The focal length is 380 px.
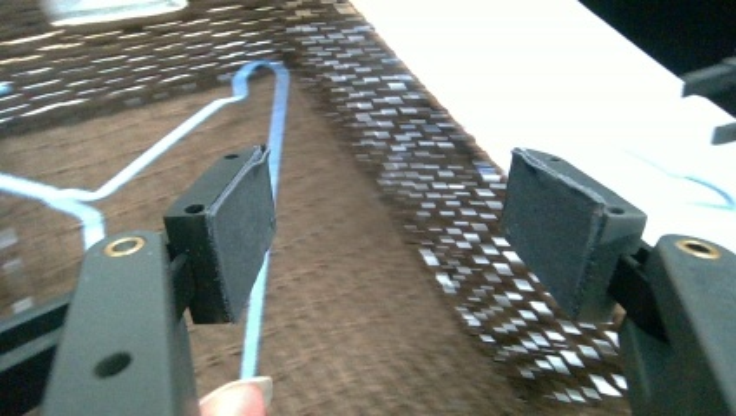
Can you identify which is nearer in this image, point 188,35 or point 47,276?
point 47,276

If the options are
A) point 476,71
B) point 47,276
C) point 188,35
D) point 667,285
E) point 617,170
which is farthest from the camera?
point 476,71

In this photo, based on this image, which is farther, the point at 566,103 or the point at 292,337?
the point at 566,103

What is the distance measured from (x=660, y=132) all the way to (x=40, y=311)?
590 mm

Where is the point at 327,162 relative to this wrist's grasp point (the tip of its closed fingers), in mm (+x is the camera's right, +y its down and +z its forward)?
(-40, -35, 215)

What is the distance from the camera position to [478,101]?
42.0 centimetres

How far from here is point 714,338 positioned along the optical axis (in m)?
0.053

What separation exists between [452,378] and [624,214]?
203 mm

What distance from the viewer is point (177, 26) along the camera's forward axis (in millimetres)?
297

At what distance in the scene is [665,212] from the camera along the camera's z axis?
0.389 m

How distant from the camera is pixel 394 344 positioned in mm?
251

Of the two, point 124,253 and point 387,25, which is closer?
point 124,253

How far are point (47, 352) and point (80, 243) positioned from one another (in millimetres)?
228

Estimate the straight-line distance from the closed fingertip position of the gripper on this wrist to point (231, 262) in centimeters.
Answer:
4.5

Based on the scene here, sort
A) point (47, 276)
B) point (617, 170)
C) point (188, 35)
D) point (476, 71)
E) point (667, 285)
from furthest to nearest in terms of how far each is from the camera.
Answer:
point (476, 71), point (617, 170), point (188, 35), point (47, 276), point (667, 285)

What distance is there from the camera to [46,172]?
26.5cm

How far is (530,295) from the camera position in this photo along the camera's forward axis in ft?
0.684

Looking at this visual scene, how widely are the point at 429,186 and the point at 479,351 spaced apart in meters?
0.120

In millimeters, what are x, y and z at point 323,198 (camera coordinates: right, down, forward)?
(-36, -8, 302)

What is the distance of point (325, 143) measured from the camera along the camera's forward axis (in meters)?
0.333

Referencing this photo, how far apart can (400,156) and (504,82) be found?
25.6cm

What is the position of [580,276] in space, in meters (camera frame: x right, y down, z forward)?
(0.048, 0.015, 0.084)

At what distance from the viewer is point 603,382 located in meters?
0.186

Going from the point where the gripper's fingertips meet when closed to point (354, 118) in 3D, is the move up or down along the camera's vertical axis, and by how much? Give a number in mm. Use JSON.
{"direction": "up", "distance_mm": 68}

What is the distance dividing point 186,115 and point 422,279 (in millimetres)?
237

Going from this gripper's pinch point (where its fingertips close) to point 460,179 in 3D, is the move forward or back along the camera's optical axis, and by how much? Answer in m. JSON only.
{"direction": "forward", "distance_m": 0.115}

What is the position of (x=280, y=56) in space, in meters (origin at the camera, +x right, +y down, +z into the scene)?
(-0.086, -0.150, 0.370)
